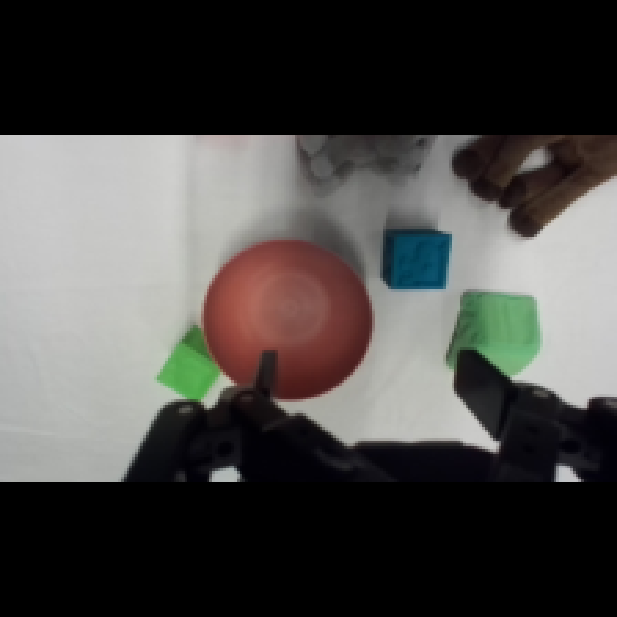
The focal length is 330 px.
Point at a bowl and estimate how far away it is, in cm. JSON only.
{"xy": [287, 318], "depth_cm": 40.6}
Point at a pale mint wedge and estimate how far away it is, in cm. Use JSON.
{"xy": [499, 329], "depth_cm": 36.4}
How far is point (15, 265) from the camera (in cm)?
39.2
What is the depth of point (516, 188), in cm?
33.7
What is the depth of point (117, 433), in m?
0.462
